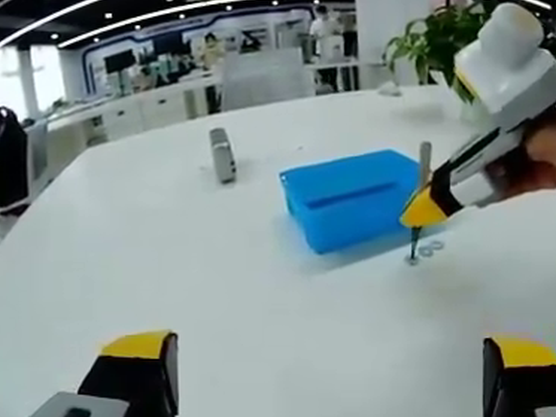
> What's the z-distance of the spot at [106, 264] from the camera? Answer in a sentence.
It's 0.369 m away.
> What's the z-distance of the spot at [300, 207] from the camera? Answer in a sentence.
It's 0.320 m away.
> What's the z-distance of the spot at [333, 270] from the camera? Answer in a sentence.
It's 0.306 m away.
> What's the z-distance of the spot at [300, 160] from the camera? Answer in a sentence.
It's 0.578 m away.
> What's the z-distance of the spot at [246, 87] from the camera? Answer in a sentence.
It's 1.619 m away.
> What's the z-distance of the spot at [243, 304] from the camera? Answer in a sentence.
It's 0.285 m away.
> Check: the spot at [309, 11] nearer than 9 m to camera? Write 1 for yes and 0 for no.
1
